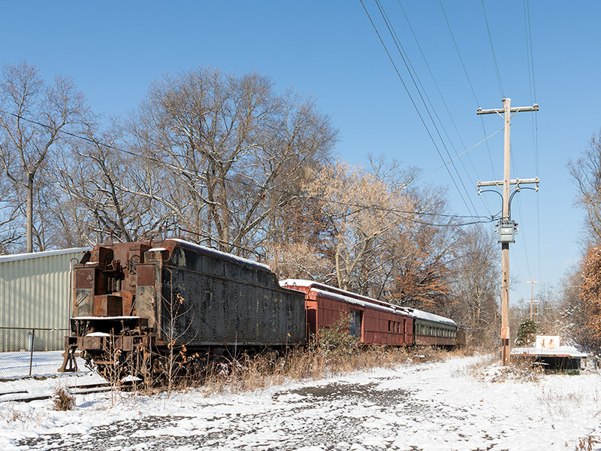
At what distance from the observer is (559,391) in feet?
46.0

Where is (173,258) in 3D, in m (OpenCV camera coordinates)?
(-2.92, 0.77, 12.63)

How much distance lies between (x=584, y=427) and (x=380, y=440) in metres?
3.43

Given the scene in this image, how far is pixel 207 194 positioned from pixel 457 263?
90.3ft

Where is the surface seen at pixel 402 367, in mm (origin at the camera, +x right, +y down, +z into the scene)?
(4531, 6304, 24445)

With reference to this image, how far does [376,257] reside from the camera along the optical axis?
3989cm

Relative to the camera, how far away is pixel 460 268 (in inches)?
2517

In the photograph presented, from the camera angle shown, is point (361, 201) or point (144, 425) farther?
point (361, 201)

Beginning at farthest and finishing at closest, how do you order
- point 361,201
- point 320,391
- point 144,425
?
1. point 361,201
2. point 320,391
3. point 144,425

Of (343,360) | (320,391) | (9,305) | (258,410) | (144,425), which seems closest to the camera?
(144,425)

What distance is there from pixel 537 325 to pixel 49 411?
49.7 m

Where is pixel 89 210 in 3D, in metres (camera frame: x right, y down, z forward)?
(-16.04, -1.12, 41.59)

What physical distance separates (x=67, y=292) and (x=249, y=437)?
72.9ft

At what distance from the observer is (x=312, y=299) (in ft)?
69.4

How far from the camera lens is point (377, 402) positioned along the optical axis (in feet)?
38.9

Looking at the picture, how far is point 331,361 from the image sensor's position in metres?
19.7

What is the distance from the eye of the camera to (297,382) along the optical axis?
1566 cm

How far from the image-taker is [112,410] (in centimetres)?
960

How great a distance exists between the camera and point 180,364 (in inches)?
477

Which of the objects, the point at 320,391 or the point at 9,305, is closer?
the point at 320,391

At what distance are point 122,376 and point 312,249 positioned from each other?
25771 mm

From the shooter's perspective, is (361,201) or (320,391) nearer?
(320,391)

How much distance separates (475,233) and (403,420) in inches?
2410
